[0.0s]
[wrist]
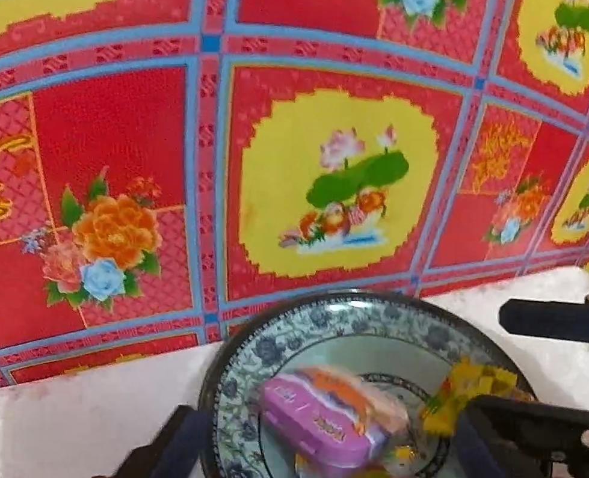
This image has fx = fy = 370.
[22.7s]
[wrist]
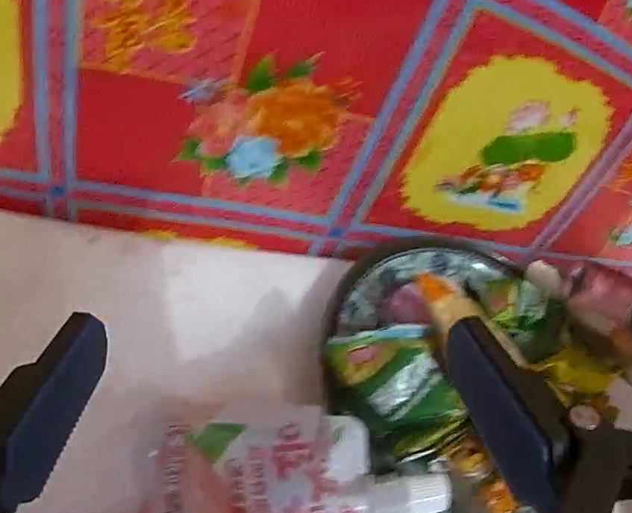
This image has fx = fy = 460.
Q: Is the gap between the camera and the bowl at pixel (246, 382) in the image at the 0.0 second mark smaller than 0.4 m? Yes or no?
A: yes
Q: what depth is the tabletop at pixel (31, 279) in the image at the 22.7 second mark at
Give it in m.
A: 0.170
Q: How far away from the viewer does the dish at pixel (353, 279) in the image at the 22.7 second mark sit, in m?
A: 0.213
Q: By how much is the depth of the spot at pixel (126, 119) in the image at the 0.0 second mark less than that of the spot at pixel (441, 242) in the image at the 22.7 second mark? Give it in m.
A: 0.120
